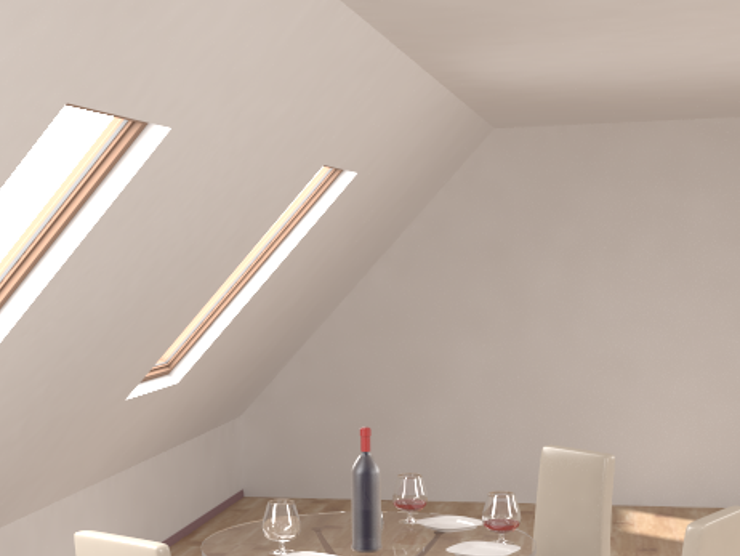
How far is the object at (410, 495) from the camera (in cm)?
547.4
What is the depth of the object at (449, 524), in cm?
535.6
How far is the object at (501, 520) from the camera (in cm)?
503.4
